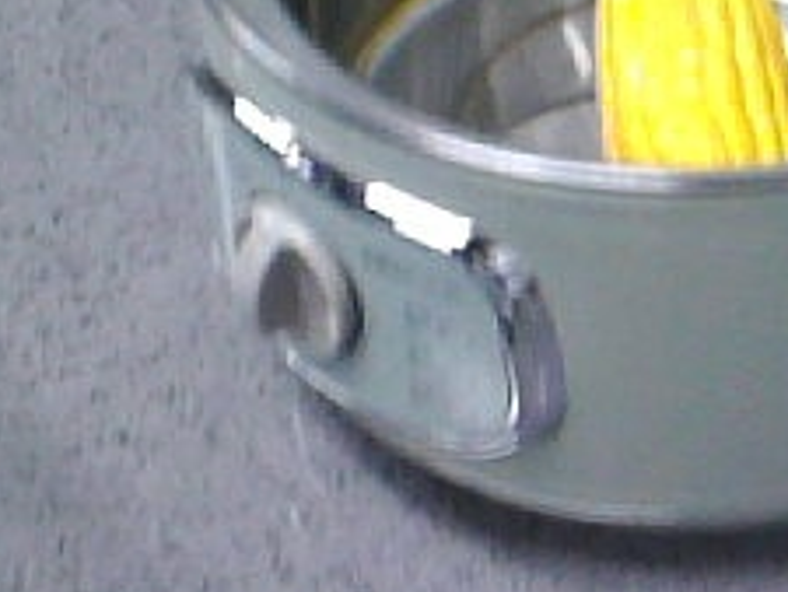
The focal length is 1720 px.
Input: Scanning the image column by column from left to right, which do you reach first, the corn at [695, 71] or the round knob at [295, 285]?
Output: the round knob
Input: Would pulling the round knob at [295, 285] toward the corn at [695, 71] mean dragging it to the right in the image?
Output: yes
